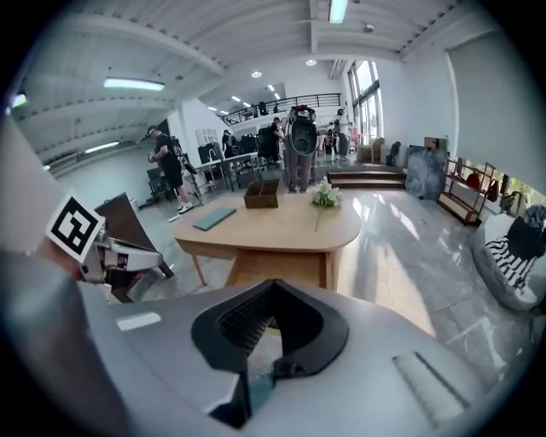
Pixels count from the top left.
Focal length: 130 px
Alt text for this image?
A fisheye view from a gripper facing a wooden table in a large, bright room with people in the background.
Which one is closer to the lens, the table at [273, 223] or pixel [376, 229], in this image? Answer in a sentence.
It's the table at [273, 223].
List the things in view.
Gripper, table, brown box, white flowers, people, shelf, black-and-white marker
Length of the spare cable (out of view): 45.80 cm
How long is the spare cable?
45.80 cm
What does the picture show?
A wide-angle camera looks over a gripper at a light wooden table with a brown box and white flowers, in a spacious room where people stand further back.
